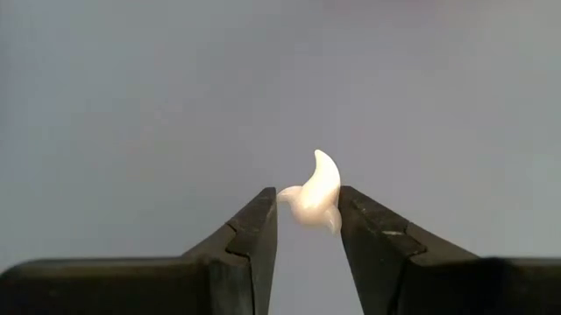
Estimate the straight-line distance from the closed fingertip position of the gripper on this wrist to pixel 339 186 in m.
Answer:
0.016

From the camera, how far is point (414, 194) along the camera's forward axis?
0.219 meters

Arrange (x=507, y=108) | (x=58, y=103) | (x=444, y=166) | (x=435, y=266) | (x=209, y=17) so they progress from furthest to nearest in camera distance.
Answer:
1. (x=507, y=108)
2. (x=444, y=166)
3. (x=209, y=17)
4. (x=58, y=103)
5. (x=435, y=266)

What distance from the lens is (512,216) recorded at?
24.0cm

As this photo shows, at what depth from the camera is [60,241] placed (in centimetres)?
15.9

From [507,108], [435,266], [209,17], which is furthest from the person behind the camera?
[507,108]

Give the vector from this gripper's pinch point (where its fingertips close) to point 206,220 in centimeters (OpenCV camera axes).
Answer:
(-5.5, 2.1, 7.0)

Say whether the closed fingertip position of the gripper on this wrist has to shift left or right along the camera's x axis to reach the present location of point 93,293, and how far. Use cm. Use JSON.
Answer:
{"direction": "left", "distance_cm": 3.4}

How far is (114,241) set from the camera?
0.543 ft

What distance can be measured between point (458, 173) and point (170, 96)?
229 millimetres

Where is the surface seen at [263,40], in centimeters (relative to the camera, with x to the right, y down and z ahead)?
(-1.0, -8.4, 20.4)

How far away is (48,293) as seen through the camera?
0.119ft

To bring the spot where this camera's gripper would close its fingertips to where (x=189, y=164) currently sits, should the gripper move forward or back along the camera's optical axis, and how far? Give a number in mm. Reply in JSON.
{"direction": "forward", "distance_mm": 72}

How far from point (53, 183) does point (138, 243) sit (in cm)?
5.9

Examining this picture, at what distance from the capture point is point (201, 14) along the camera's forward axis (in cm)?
19.5

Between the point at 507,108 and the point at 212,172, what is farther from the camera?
the point at 507,108

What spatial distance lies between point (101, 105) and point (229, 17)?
103mm

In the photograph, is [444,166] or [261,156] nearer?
[261,156]

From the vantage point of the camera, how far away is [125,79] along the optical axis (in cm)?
17.8

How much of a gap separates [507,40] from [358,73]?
165mm

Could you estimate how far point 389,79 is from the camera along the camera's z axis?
22.6 centimetres

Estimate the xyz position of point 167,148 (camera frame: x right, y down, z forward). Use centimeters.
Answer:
(-6.9, -0.6, 17.9)

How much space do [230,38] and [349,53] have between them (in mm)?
91

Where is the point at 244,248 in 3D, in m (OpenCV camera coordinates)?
(-0.007, 0.020, 0.063)

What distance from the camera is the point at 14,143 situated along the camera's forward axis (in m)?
0.160

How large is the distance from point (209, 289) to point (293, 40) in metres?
0.202

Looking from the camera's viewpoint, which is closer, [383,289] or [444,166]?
[383,289]
